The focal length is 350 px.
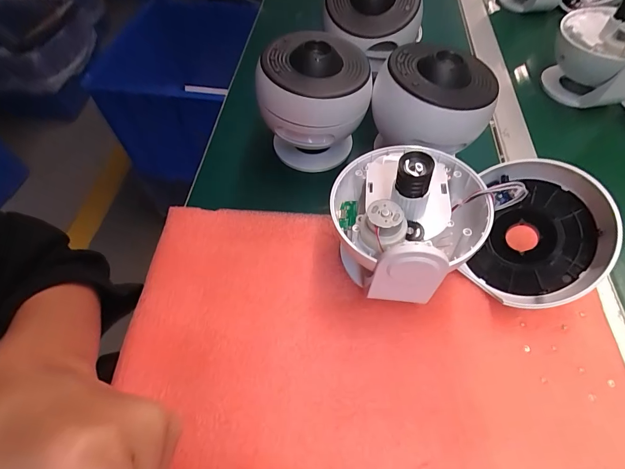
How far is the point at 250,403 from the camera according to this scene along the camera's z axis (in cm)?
25.8

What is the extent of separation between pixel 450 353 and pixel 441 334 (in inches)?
0.61

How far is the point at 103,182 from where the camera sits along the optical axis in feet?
4.89

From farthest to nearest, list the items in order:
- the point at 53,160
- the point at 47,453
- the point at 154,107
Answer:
the point at 53,160 → the point at 154,107 → the point at 47,453

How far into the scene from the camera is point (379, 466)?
23.7 centimetres

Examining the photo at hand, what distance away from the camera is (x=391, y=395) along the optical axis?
26.4cm

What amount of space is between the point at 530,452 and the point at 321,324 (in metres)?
0.17

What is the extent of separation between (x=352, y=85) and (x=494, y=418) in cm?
29.2

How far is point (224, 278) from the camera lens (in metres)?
0.32

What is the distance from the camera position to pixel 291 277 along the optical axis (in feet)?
1.04

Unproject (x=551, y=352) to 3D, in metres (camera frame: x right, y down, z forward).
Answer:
(0.192, 0.094, 0.278)

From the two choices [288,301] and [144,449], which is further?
[288,301]

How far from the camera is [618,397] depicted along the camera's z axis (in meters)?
0.26

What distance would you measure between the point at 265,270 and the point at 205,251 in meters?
0.06

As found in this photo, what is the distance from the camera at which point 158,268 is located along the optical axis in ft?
1.04

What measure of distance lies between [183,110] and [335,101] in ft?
1.85

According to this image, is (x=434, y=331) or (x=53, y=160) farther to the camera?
(x=53, y=160)

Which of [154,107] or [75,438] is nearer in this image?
[75,438]

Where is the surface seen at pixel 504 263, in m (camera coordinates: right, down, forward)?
(0.168, 0.025, 0.302)

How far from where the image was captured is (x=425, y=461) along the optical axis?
23.7 cm

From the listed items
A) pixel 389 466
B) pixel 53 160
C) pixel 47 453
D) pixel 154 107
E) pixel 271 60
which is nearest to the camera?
pixel 47 453

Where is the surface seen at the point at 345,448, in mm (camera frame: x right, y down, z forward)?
(23, 150, 243)

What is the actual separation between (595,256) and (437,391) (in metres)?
0.16
